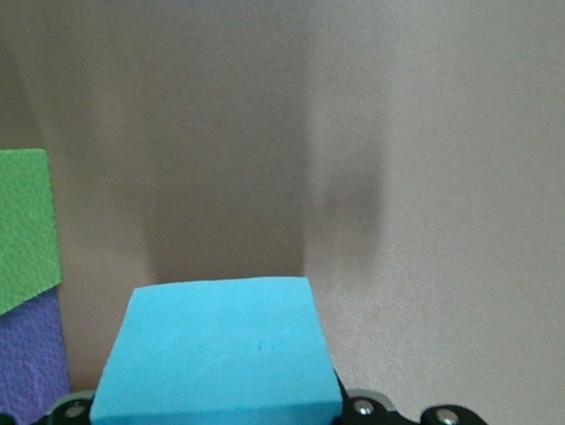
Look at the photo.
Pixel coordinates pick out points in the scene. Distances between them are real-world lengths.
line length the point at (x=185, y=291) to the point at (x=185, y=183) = 59 mm
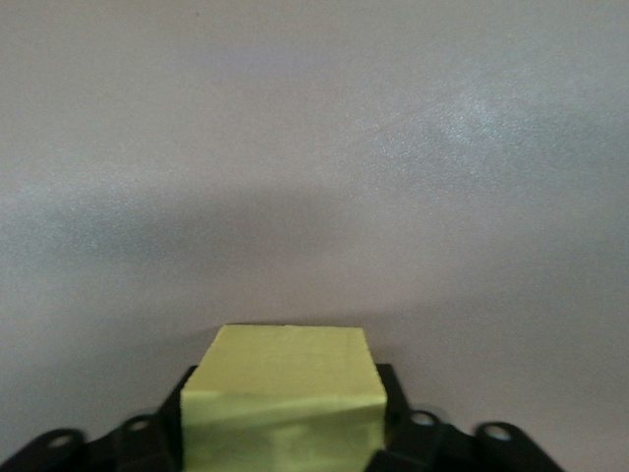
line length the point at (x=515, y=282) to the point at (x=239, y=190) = 133 mm
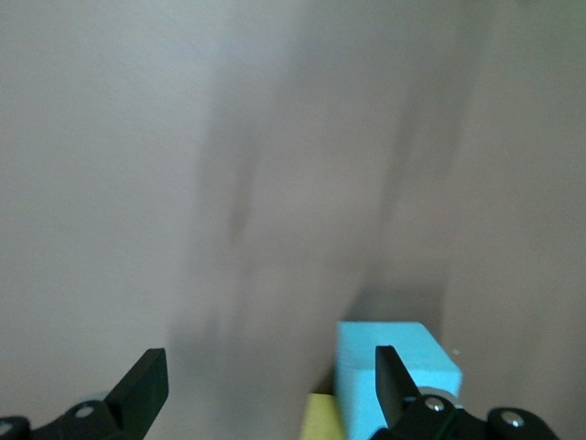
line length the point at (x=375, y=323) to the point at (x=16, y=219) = 242 mm
